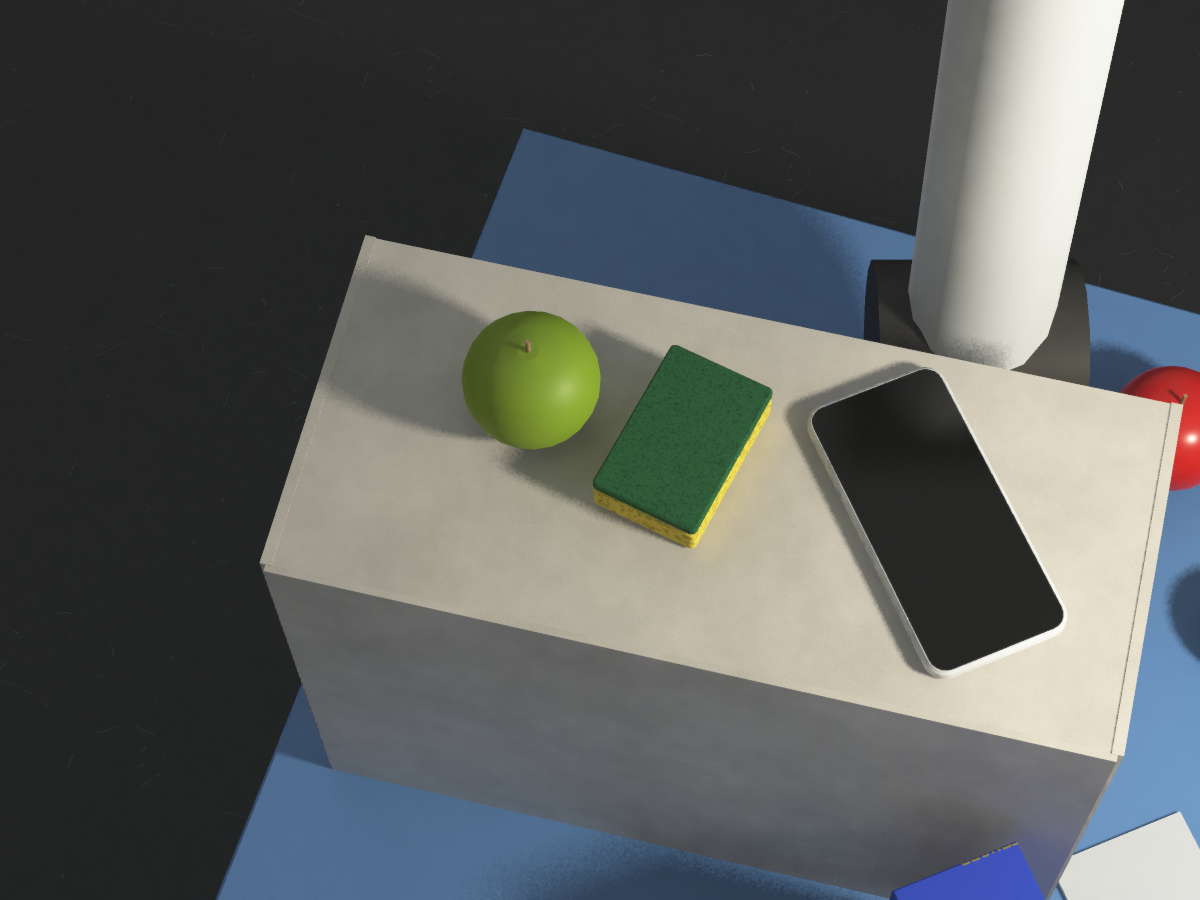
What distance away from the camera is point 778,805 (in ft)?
4.714

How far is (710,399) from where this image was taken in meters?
1.307

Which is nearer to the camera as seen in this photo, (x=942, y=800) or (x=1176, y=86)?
(x=942, y=800)

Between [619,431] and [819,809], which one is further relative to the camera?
[819,809]

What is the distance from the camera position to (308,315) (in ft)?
8.314

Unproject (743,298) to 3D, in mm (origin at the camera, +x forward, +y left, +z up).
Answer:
(1716, -94, 99)

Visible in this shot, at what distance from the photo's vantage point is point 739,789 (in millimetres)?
1428

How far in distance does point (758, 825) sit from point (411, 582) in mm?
297

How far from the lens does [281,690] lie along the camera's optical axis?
237.3cm

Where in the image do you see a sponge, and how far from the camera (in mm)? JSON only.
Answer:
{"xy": [682, 446], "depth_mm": 1296}

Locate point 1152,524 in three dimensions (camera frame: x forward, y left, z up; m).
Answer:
(1.301, -0.274, -0.037)

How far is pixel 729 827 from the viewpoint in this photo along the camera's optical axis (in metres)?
1.495

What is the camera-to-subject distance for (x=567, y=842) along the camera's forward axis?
1.563m

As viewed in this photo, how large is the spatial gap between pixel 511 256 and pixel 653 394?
0.443 meters

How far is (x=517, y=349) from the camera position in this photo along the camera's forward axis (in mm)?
1277

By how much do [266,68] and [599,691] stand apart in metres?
1.450

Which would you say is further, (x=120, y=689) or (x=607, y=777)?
(x=120, y=689)

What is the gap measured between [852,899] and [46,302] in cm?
127.8
